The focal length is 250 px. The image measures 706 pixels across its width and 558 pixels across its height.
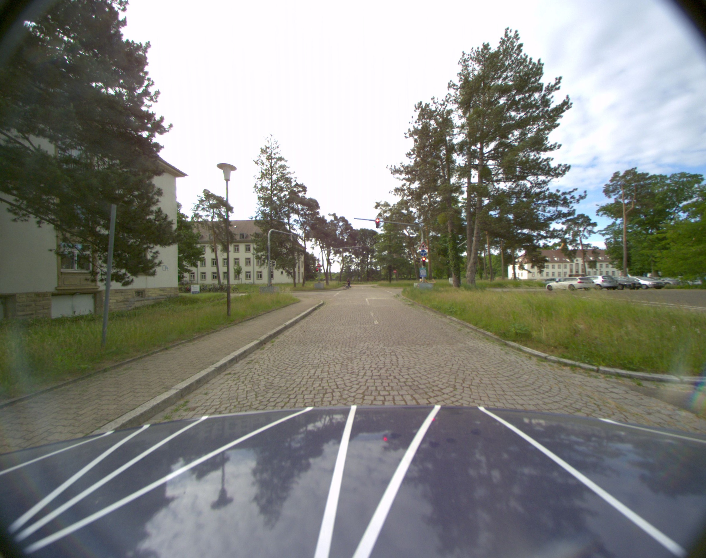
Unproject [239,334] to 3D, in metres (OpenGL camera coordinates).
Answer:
(-3.45, -1.58, -7.45)

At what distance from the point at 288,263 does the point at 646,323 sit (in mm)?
33487

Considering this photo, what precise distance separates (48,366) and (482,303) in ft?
34.9

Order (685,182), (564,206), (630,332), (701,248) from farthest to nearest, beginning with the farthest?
(685,182), (701,248), (564,206), (630,332)

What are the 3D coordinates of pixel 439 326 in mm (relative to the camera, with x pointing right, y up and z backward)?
(3088, -1605, -8964)

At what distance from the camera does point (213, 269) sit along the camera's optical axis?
6413 cm

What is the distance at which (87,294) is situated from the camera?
16142mm

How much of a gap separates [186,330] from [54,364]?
3.39 m

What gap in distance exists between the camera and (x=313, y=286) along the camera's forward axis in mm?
46183

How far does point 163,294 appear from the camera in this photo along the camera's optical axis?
21.9m

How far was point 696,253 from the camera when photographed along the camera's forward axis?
2229 cm

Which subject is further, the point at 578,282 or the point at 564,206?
the point at 578,282

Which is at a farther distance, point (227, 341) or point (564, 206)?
point (564, 206)

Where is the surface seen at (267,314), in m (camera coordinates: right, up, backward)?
(-3.90, -1.47, -11.16)

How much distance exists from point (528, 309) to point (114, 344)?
11.3 m

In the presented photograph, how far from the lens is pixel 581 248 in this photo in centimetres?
7757

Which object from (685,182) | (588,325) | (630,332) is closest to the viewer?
(630,332)

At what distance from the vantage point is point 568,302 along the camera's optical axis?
26.6 feet

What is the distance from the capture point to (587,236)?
78.0m

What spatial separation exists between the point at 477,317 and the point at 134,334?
9.66 m

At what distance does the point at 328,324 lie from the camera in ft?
31.7

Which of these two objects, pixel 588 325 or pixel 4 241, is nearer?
pixel 588 325

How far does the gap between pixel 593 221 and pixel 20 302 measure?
112849 millimetres
